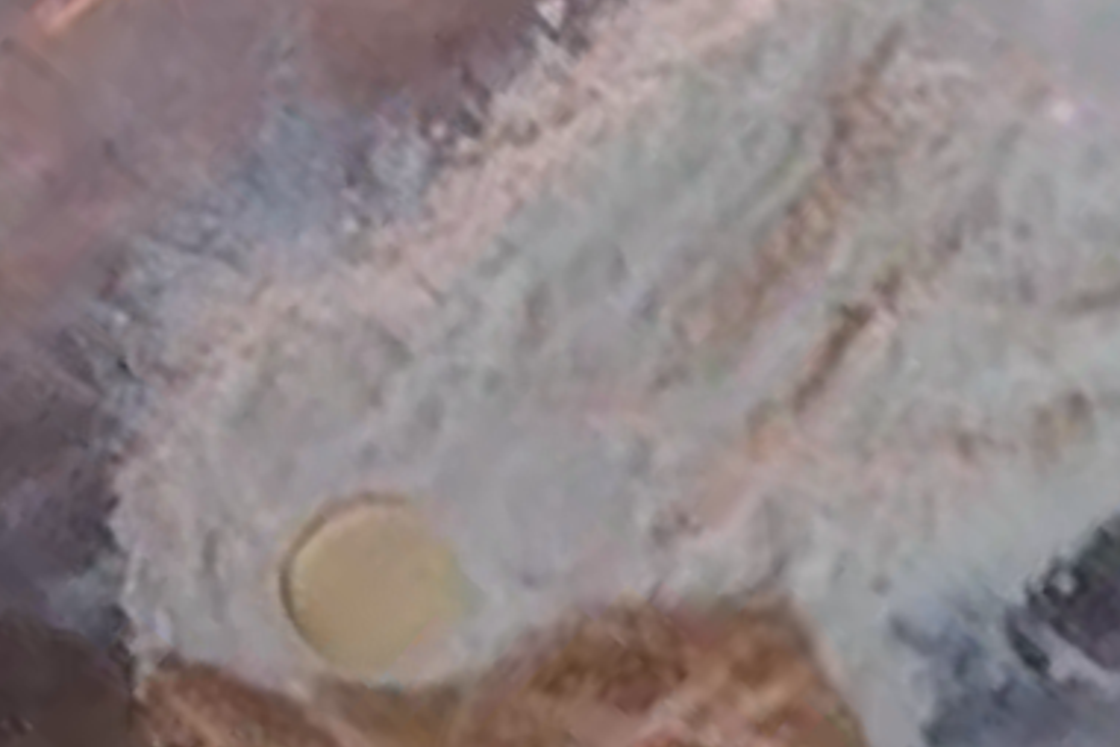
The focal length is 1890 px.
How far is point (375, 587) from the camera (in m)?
0.538
